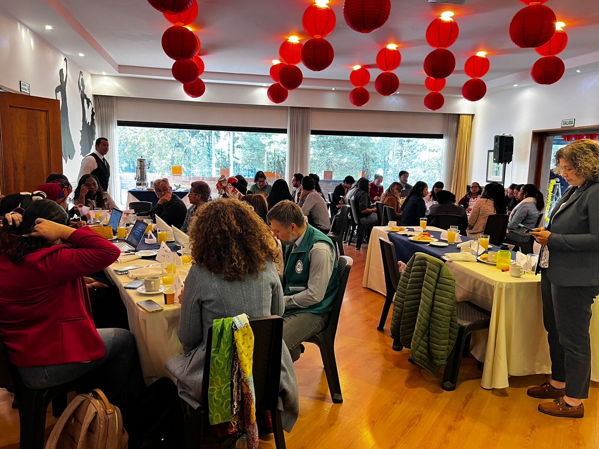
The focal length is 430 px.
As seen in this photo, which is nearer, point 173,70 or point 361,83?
point 173,70

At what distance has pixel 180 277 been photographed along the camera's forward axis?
260cm

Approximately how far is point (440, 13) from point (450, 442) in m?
4.71

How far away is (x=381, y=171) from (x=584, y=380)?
29.9 ft

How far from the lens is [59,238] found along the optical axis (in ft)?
6.20

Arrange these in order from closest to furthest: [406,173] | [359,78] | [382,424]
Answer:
[382,424] → [359,78] → [406,173]

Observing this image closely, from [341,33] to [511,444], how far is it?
17.5 ft

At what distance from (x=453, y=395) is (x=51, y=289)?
2407 millimetres

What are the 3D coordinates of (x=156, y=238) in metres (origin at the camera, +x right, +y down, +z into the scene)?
(-1.25, 0.13, 3.78)

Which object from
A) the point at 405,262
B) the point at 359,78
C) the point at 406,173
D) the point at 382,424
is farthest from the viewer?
the point at 406,173

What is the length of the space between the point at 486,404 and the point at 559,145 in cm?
769

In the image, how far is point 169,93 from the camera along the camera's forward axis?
950 centimetres

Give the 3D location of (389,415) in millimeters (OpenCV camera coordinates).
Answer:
(532, 1128, 2551)

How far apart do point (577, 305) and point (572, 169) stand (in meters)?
0.77

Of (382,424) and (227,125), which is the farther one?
(227,125)

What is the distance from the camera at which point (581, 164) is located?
2.39 metres

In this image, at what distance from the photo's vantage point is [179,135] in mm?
10164

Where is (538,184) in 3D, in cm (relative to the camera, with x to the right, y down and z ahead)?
(499, -84, 901)

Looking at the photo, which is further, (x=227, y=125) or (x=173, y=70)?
(x=227, y=125)

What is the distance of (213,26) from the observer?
5.83m

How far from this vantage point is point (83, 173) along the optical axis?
641cm

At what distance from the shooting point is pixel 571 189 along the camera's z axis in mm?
2596

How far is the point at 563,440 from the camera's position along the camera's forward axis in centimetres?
234
